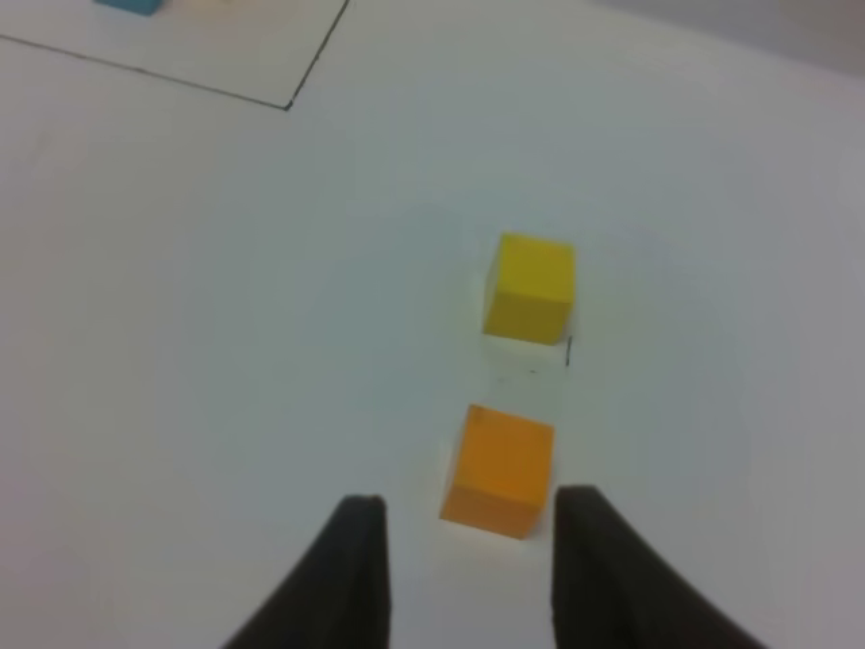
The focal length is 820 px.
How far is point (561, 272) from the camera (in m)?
0.427
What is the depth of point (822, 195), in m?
0.571
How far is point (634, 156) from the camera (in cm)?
56.1
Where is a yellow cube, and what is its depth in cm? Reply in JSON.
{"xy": [529, 285], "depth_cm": 41.8}
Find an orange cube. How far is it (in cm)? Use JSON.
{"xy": [499, 469], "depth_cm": 35.5}
